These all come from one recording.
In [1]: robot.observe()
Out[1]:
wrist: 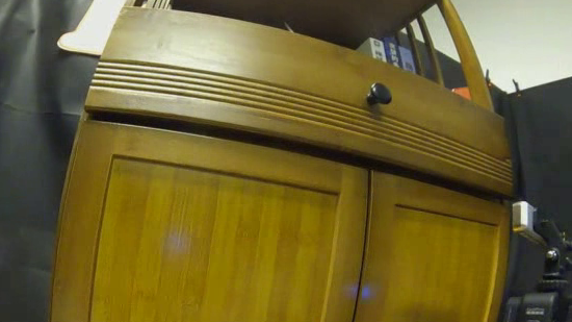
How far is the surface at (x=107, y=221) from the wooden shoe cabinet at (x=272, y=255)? 14.1 cm.
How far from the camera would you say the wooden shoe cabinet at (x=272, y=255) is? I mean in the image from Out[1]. 27.2 cm.
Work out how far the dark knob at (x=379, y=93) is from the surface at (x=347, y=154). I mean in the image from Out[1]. 8.5 cm.
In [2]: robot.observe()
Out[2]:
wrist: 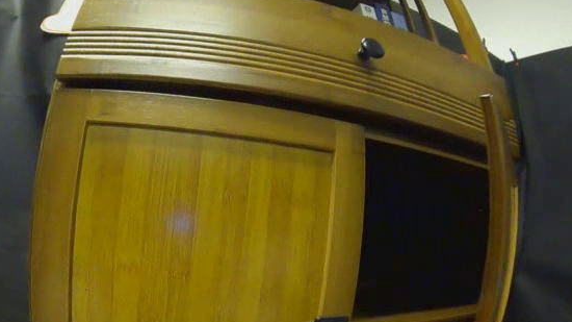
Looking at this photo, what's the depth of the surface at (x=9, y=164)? 44.5 cm.
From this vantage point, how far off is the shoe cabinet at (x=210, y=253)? 23.4 cm.
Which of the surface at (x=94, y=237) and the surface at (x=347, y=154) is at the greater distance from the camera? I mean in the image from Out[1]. The surface at (x=347, y=154).
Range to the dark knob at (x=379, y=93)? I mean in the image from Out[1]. 34.2 cm.
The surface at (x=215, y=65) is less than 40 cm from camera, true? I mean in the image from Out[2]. Yes.
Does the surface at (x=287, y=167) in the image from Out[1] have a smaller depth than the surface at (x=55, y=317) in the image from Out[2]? No.
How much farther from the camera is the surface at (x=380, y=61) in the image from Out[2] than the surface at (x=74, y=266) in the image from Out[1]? 13.6 cm.
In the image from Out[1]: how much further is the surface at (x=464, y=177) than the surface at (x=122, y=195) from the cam 14.3 cm.
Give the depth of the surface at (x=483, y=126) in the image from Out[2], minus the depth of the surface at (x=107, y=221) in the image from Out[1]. 15.3 cm.
